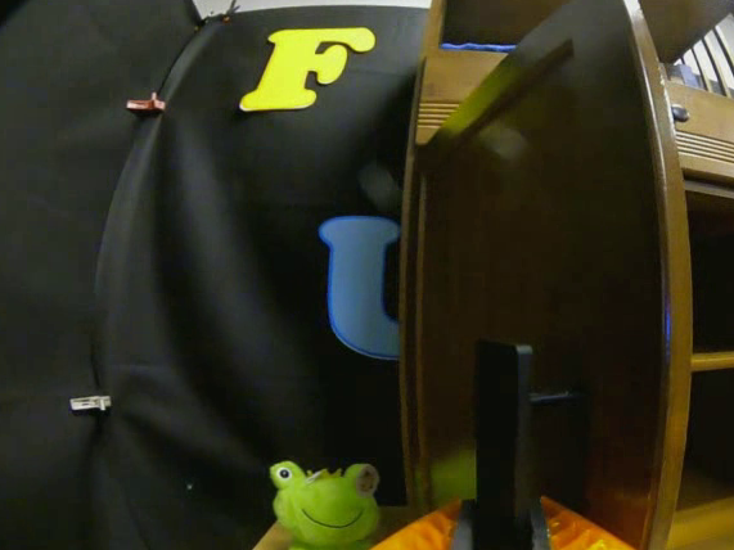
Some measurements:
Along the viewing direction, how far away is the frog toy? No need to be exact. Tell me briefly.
I'd estimate 0.39 meters.
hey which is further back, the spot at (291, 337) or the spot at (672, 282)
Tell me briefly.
Farther: the spot at (291, 337)
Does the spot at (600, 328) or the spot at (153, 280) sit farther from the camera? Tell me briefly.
It's the spot at (153, 280).
